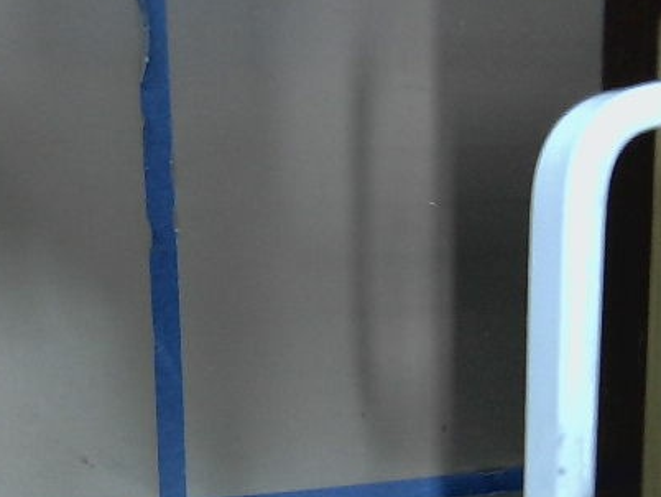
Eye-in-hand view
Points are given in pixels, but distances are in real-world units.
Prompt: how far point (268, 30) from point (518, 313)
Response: 6 in

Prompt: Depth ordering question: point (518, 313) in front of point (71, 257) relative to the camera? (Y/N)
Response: N

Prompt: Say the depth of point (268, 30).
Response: 11 in

